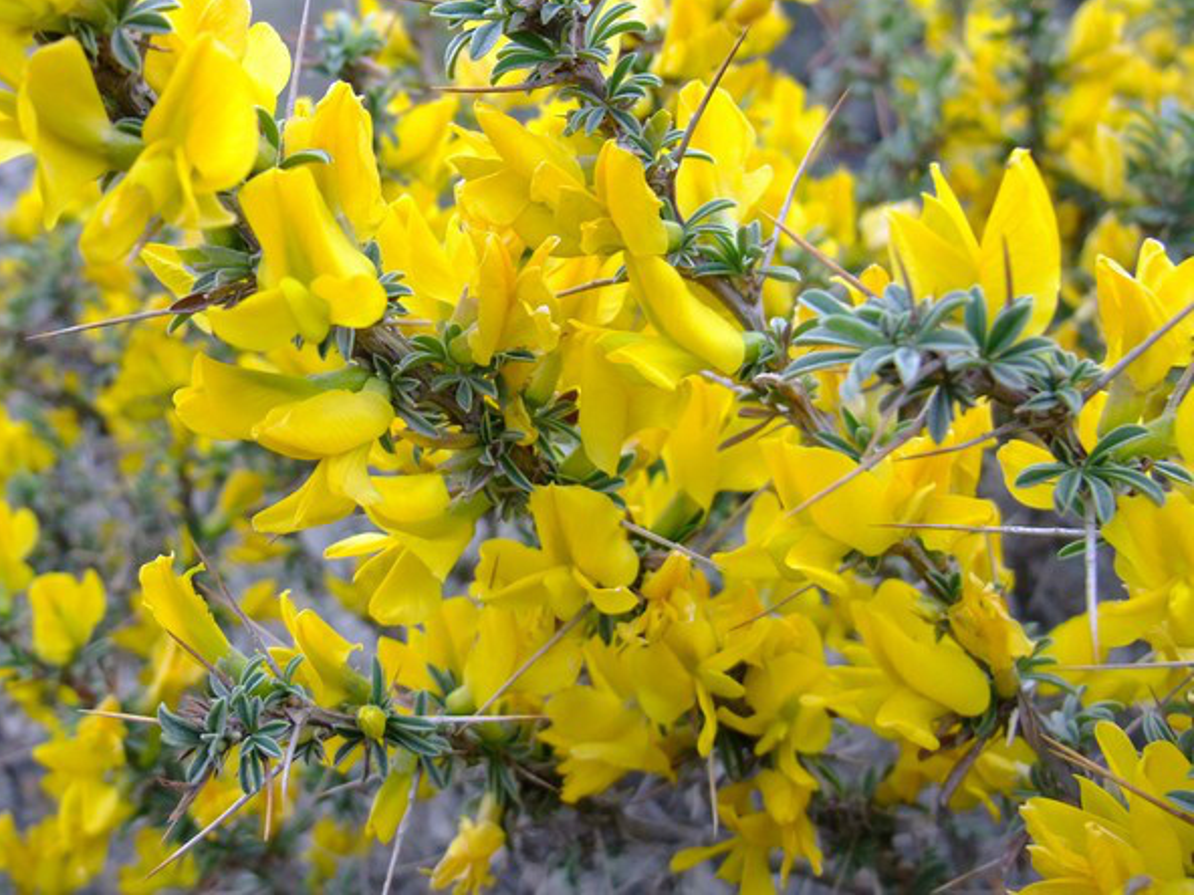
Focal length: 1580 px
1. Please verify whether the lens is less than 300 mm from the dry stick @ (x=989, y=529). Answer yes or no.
Yes
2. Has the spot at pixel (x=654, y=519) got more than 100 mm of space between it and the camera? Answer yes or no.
Yes
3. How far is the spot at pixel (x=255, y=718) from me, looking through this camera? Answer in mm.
192 mm
